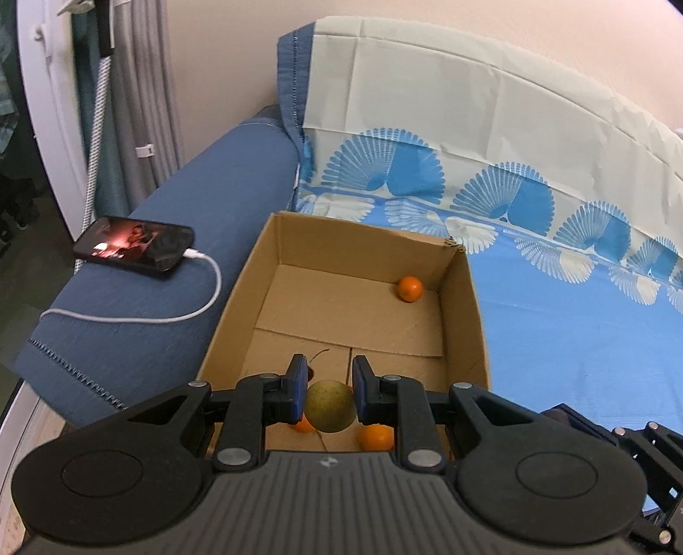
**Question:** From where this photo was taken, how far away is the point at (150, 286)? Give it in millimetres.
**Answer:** 303 millimetres

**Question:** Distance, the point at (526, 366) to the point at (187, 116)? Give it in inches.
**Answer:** 43.9 inches

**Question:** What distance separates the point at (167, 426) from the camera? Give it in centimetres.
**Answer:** 6.5 centimetres

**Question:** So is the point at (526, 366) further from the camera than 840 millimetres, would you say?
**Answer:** no

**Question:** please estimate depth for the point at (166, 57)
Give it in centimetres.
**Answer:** 69.7 centimetres

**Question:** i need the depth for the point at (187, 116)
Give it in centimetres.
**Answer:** 86.7 centimetres

